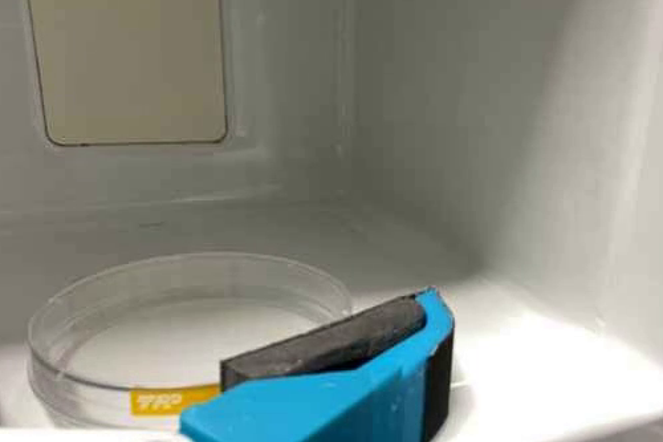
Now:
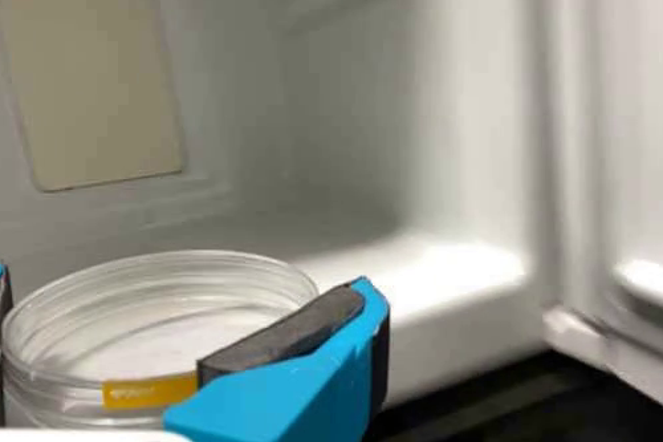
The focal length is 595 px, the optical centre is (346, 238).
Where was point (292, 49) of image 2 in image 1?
[374, 18]
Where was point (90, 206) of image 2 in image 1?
[109, 168]
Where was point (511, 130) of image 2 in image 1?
out of view
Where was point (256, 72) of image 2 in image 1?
[326, 38]
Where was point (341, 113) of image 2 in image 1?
[426, 109]
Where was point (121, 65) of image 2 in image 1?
[168, 6]
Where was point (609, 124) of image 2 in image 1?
out of view
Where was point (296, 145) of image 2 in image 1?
[358, 133]
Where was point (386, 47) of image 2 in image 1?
[513, 39]
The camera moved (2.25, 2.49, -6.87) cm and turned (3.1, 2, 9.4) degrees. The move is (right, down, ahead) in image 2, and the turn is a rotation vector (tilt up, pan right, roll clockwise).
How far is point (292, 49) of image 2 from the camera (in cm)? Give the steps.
In image 1: (374, 18)
Lens distortion: small
Without the rotation = (374, 18) rotated by (-3.1, -2, -9.4) degrees = (320, 54)
Parallax in x = 320 - 292 = 28 px
Pixels from centre = 320 - 346 = -26 px
Depth = (focal length * move right - pixels from centre * move ahead) / parallax = (595 * 2.25 - (-26) * (-6.87)) / 28 = (1338.75 - 178.62) / 28 = 1160.13 / 28 = 41.4 cm
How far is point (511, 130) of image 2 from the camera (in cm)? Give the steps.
In image 1: out of view, so can't triangulate
Depth ≈ 22.8 cm
